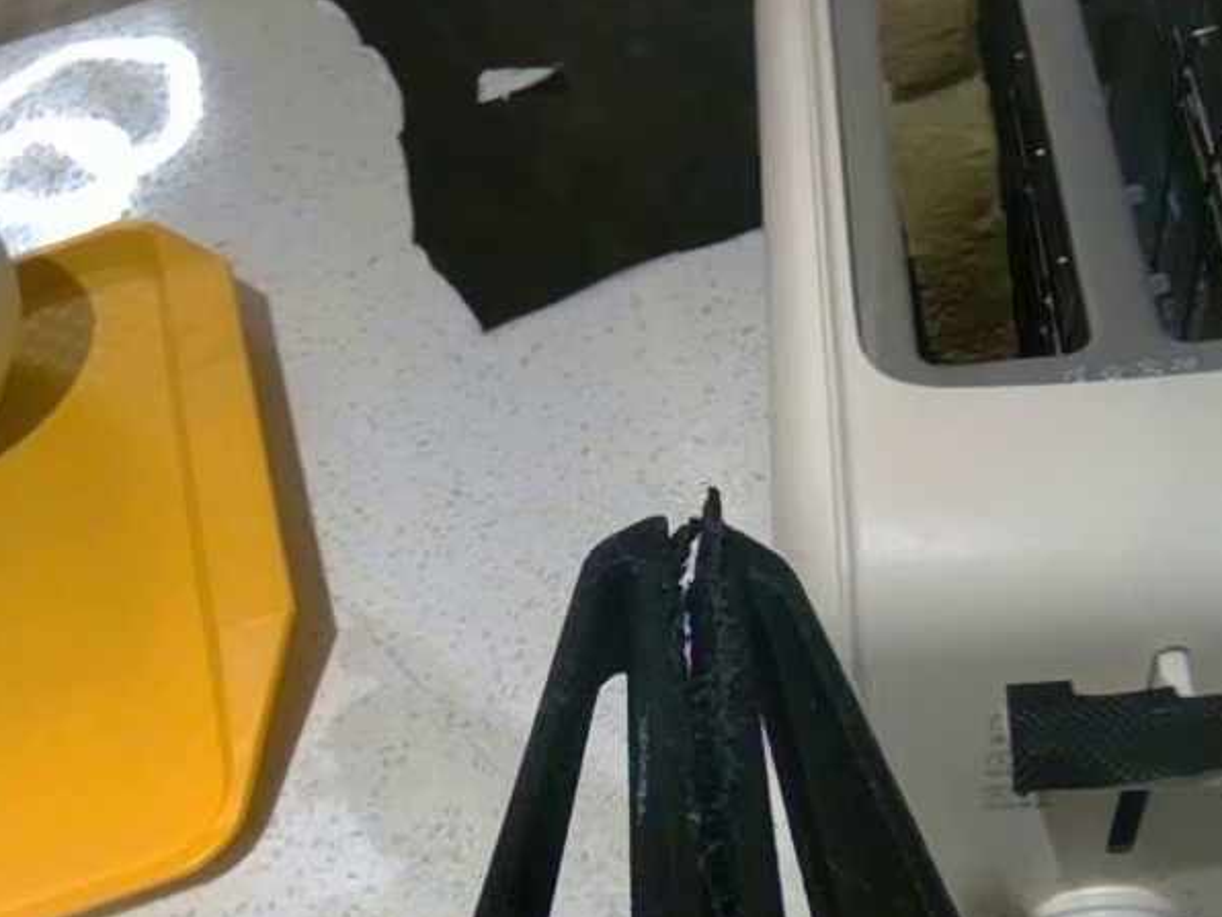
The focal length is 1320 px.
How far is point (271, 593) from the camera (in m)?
0.415
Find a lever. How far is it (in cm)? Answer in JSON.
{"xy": [1184, 735], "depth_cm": 21.3}
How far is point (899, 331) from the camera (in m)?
0.245
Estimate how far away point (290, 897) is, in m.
0.392
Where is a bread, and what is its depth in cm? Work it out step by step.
Position in the image: (938, 158)
Opposite edges: (888, 131), (994, 119)
Size in the image = √((994 - 888)² + (131 - 119)²) = 107 px
Physical size ≈ 1.8 cm
Depth = focal length × physical size / size in the image = 1320 × 1.8 / 107 = 22.2 cm
